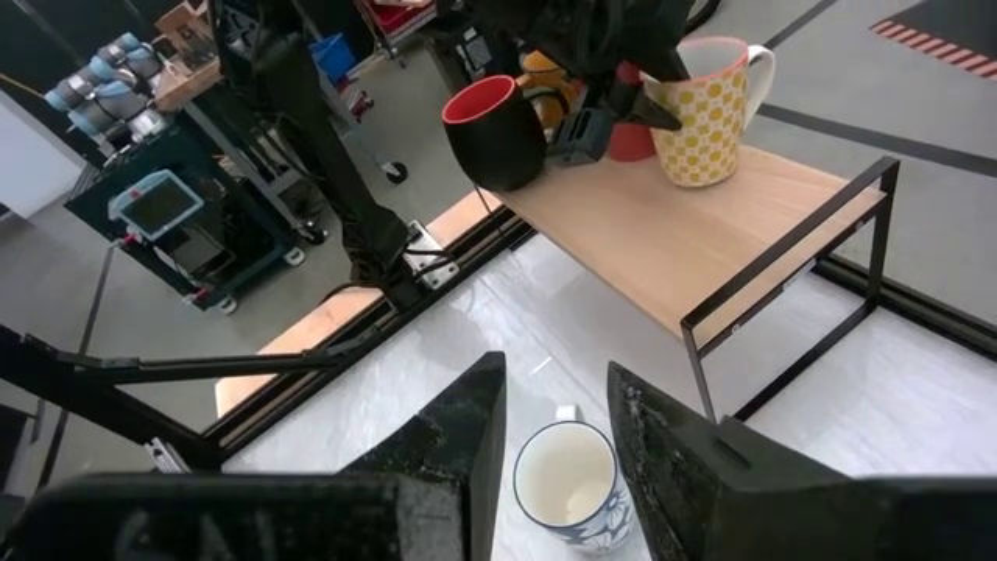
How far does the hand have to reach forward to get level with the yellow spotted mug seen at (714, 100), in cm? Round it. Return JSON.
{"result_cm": 33}
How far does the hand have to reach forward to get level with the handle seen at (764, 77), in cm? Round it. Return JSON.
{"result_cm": 36}
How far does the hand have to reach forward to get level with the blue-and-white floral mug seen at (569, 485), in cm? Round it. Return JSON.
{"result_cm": 21}
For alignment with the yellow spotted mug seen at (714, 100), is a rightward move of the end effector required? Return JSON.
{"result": true}
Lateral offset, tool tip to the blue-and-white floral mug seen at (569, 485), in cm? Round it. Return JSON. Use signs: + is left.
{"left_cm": -4}
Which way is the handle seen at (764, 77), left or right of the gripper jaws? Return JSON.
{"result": "right"}
